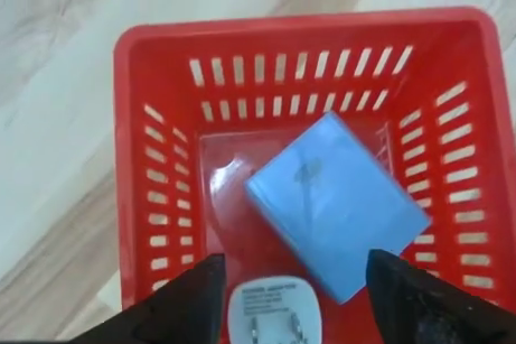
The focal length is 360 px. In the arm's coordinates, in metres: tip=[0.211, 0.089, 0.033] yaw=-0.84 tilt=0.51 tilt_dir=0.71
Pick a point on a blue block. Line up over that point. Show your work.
Blue block: pixel (334, 210)
Spot straight below the gripper: (297, 268)
Offset right in the picture ≈ 0.012 m
Offset up in the picture ≈ 0.018 m
Picture right, in the arm's axes = (cos(yaw), sin(yaw)) = (cos(-0.84), sin(-0.84)) = (0.667, -0.745)
Picture up, in the arm's axes = (-sin(yaw), cos(yaw)) = (0.745, 0.667)
Move = offset right × picture right + offset up × picture up = 0.012 × (0.667, -0.745) + 0.018 × (0.745, 0.667) = (0.021, 0.003) m
New position = tip + move = (0.211, 0.089) + (0.021, 0.003) = (0.232, 0.092) m
Distance to move = √(0.021² + 0.003²) = 0.021 m
Lined up already (within 0.02 m)? 0.021 ≥ 0.02, so no
